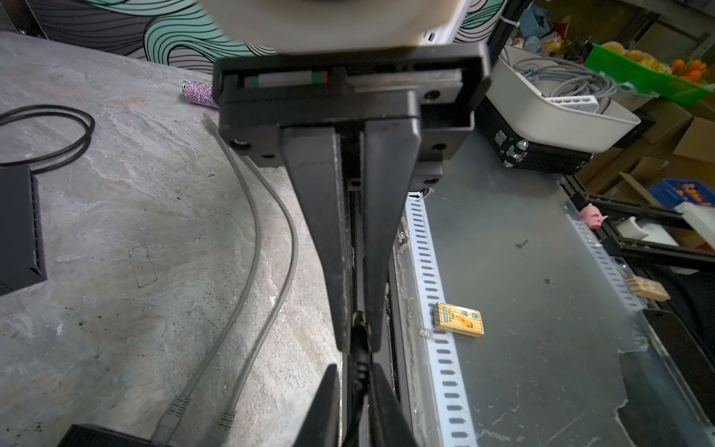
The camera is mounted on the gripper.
<question>So how far is the surface at column 183, row 213 from the black plug @ column 359, row 360? I need it in cm.</question>
<answer>35.8 cm</answer>
<question>Check whether the distance from the camera to the surface at column 183, row 213 exceeds 50 cm.</question>
<answer>no</answer>
<question>How far off is the black plug @ column 359, row 360 from whoever took this picture? I need it in cm.</question>
<answer>9.3 cm</answer>
<question>How far does the surface at column 643, row 237 lie from the point of view of this shot? I need it in cm.</question>
<answer>52.6 cm</answer>
